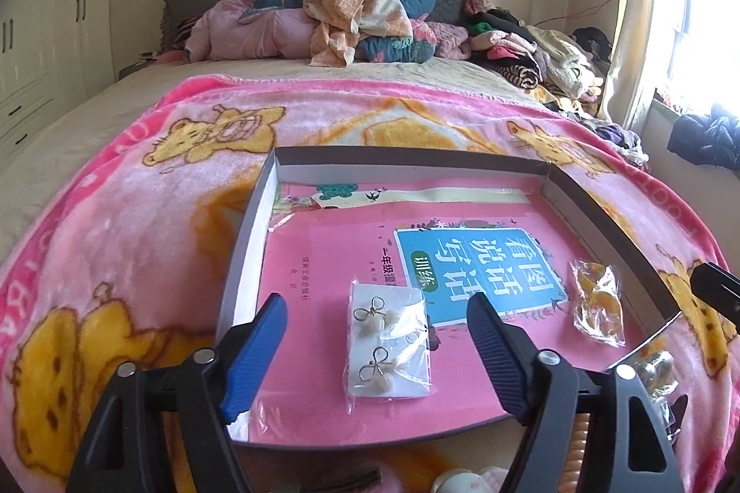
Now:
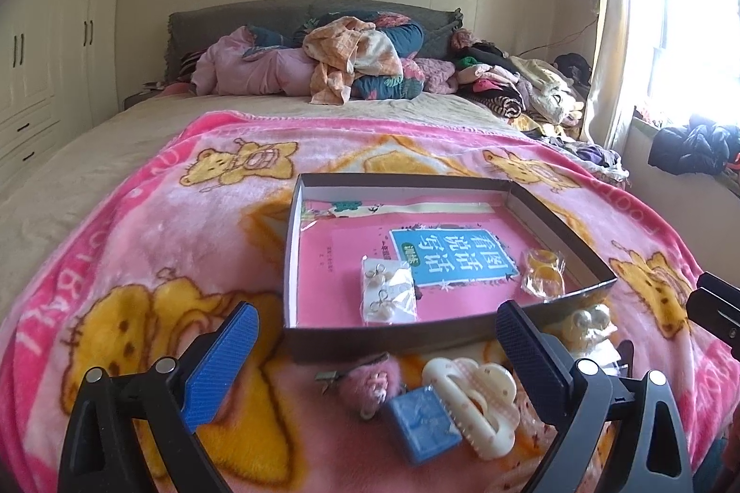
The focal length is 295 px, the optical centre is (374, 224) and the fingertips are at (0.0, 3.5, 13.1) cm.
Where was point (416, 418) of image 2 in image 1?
out of view
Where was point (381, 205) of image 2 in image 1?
[384, 190]
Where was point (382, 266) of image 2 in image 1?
[380, 299]
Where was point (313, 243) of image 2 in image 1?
[284, 250]
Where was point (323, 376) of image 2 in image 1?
[281, 492]
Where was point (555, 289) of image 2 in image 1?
[612, 324]
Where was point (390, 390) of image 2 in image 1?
out of view
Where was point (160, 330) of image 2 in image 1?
[85, 382]
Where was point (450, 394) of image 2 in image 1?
out of view
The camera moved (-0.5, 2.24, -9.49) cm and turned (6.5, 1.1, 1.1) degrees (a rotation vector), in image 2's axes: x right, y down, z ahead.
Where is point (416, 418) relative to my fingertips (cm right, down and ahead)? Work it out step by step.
Match in image 1: out of view, so can't triangulate
Depth ≈ 13.1 cm
Right of the camera ≈ 2.2 cm
Down from the camera ≈ 10.4 cm
Offset = (right, down, depth) - fingertips = (2.2, 10.4, 13.1) - (0.0, 3.5, 13.1) = (2.2, 6.9, 0.0) cm
Between the fingers? no
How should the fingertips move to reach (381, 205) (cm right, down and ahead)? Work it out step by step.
Match in image 1: (384, 190)
Lens distortion: small
Without the rotation = (384, 190) rotated by (-6.5, -1.1, -1.1) degrees = (378, 223)
Disparity in y = 223 - 205 = 18 px
Pixels from centre = 223 - 224 = -1 px
Depth = (focal length * move down - pixels from centre * move ahead) / disparity = (295 * 2.24 - (-1) * (-9.49)) / 18 = (660.8 - 9.49) / 18 = 651.31 / 18 = 36.2 cm
Right of the camera = (x - centre x) * depth / focal length = (381 - 374) * 36.2 / 295 = 0.9 cm
Down from the camera = (y - centre y) * depth / focal length = (205 - 224) * 36.2 / 295 = -2.3 cm
Offset = (right, down, depth) - fingertips = (0.9, -2.3, 36.2) - (0.0, 3.5, 13.1) = (0.9, -5.8, 23.1) cm
Between the fingers? no
